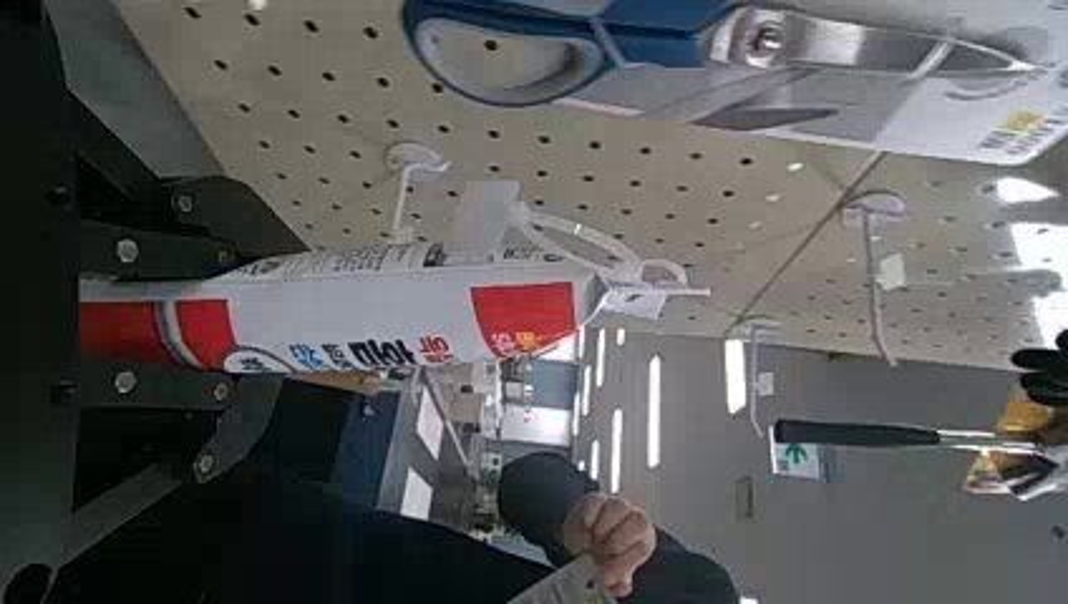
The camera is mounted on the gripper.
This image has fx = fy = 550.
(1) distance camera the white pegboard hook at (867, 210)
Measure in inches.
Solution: 13.1 inches
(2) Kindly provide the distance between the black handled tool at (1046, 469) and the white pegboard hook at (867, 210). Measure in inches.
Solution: 13.1 inches
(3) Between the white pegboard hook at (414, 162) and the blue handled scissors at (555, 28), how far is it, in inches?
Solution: 8.0 inches
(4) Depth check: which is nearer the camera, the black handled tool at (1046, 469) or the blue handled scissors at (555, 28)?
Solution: the blue handled scissors
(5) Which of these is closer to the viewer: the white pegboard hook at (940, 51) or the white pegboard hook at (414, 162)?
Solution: the white pegboard hook at (940, 51)
